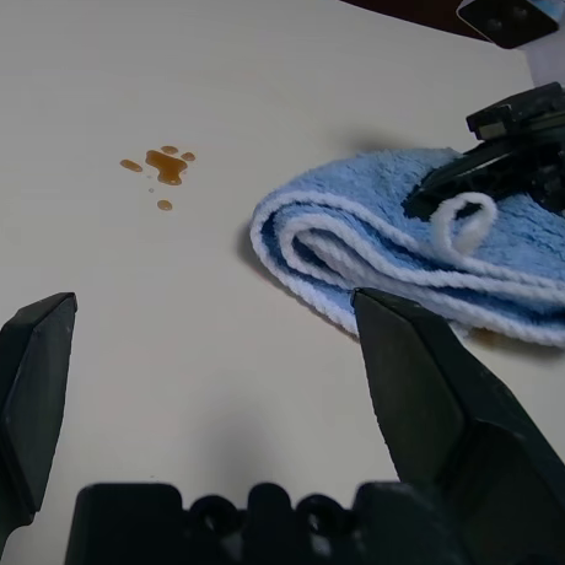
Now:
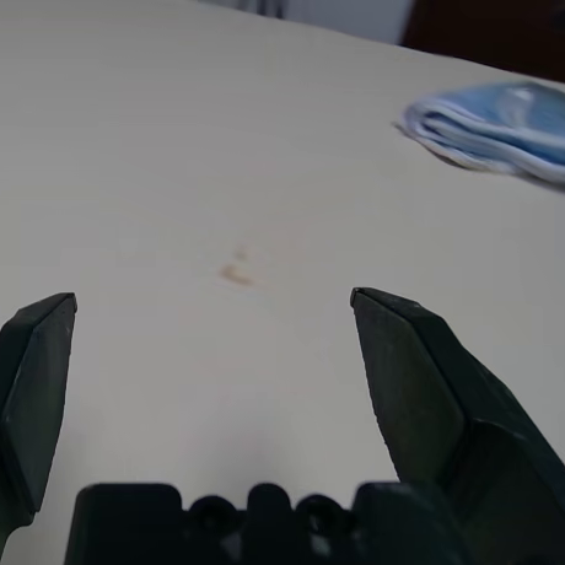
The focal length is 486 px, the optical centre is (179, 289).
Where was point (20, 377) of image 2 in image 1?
on the gripper
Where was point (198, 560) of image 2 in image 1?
on the gripper
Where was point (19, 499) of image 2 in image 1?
on the gripper
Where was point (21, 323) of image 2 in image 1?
on the gripper
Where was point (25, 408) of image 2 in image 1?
on the gripper
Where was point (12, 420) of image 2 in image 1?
on the gripper
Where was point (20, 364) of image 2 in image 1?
on the gripper
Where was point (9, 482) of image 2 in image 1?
on the gripper
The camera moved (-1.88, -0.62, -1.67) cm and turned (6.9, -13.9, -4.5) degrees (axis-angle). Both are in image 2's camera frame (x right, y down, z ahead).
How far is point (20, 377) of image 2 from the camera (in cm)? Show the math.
Same point in image 1: it moves with the camera, so can't triangulate
Depth by eye ≈ 8.9 cm
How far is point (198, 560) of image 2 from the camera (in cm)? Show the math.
Same point in image 1: it moves with the camera, so can't triangulate
Depth by eye ≈ 5.4 cm
